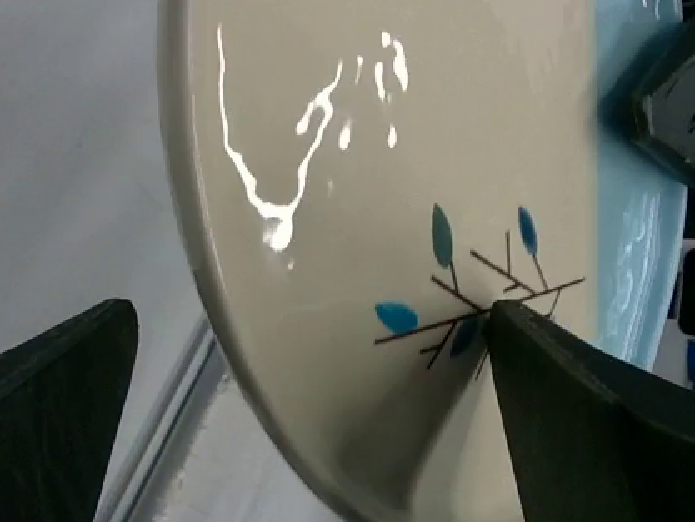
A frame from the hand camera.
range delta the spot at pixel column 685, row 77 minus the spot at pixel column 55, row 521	10.6cm
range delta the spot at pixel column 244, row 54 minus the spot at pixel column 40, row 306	-24.2cm
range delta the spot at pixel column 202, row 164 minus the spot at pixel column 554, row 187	-9.0cm
